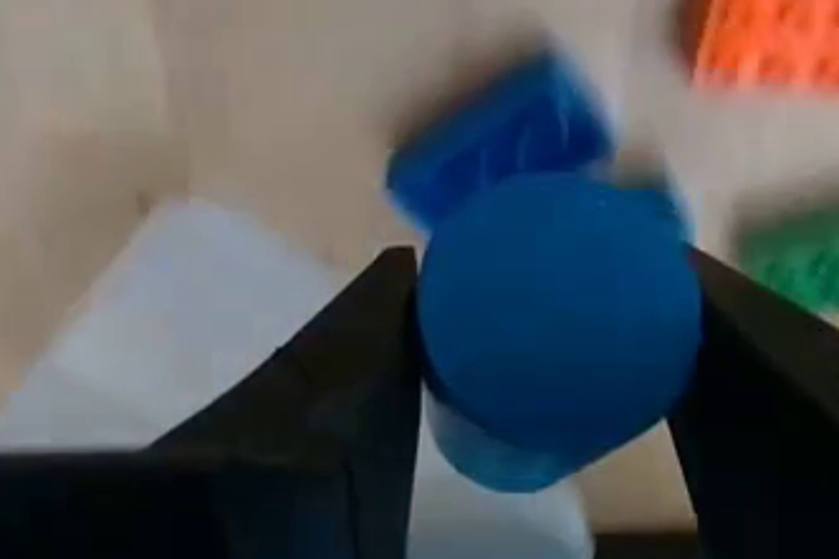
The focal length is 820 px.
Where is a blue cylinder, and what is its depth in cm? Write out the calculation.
Pixel: (559, 297)
Edge pixels: (426, 345), (697, 314)
Size in pixels = √((697 − 426)² + (345 − 314)²) = 273 px
True size ≈ 2.7 cm
Distance = focal length × true size / size in pixels = 820 × 2.7 / 273 = 8.1 cm
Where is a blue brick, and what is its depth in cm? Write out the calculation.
Pixel: (531, 130)
Edge pixels: (394, 196), (589, 99)
Size in pixels = √((589 − 394)² + (196 − 99)²) = 218 px
True size ≈ 6.4 cm
Distance = focal length × true size / size in pixels = 820 × 6.4 / 218 = 24.1 cm
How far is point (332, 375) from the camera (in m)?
0.07
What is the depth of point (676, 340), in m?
0.08
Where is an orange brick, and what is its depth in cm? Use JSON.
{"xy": [794, 29], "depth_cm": 22.4}
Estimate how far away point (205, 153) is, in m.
0.26
